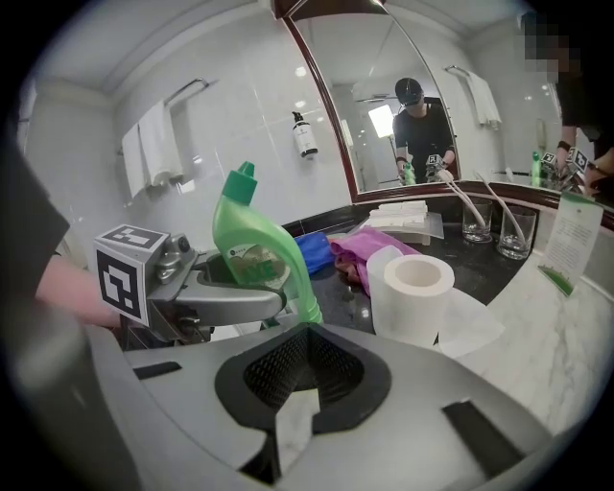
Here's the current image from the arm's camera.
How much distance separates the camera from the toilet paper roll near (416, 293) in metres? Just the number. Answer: 0.096
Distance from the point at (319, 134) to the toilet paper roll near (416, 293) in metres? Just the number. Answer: 0.607
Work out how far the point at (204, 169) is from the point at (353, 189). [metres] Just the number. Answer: 0.622
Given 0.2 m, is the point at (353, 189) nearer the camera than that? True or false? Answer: False.
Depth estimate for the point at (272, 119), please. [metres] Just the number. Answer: 0.447
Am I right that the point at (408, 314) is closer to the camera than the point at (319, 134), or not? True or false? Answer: True.
